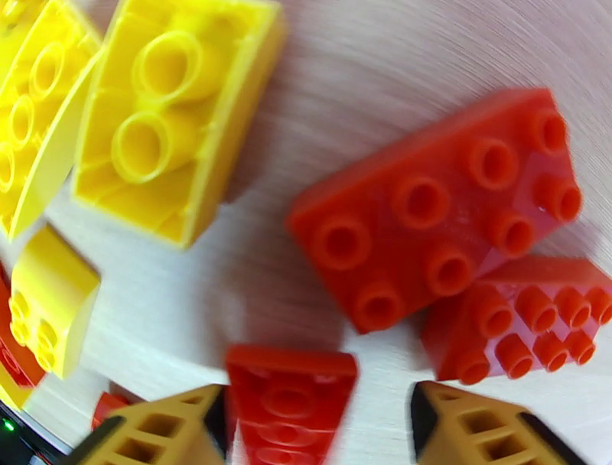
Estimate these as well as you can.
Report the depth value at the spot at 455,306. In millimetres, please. Somewhere near 70 millimetres.
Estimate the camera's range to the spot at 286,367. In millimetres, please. 69 millimetres.
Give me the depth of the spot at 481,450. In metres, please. Somewhere near 0.053 metres.
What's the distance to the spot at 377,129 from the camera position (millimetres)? The camera is 70 millimetres from the spot at 377,129.
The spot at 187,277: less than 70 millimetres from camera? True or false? false
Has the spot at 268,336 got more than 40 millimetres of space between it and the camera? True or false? true
